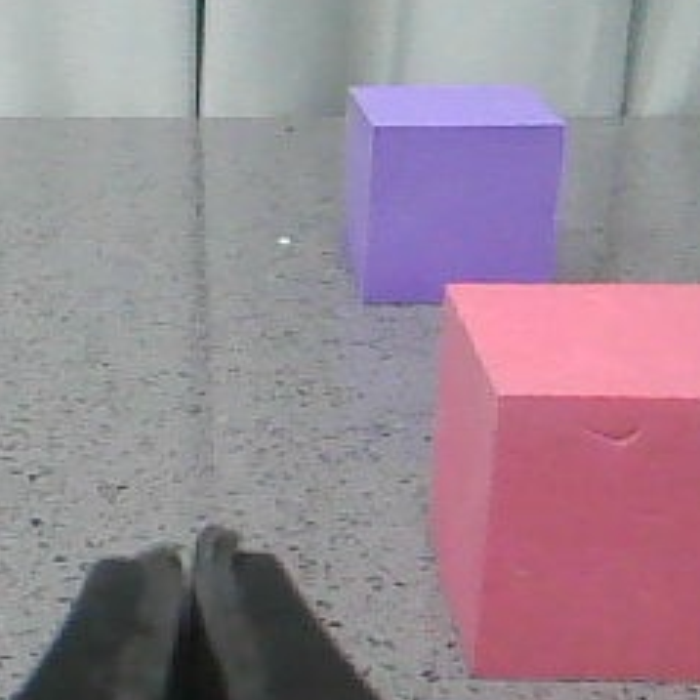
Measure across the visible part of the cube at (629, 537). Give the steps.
True span ≈ 8.1 cm
Edges: (627, 677), (634, 284)
Span in the image = √((634 − 627)² + (677 − 284)²) = 393 px
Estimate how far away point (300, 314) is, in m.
0.464
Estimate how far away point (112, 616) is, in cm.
10.6
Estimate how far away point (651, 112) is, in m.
0.724
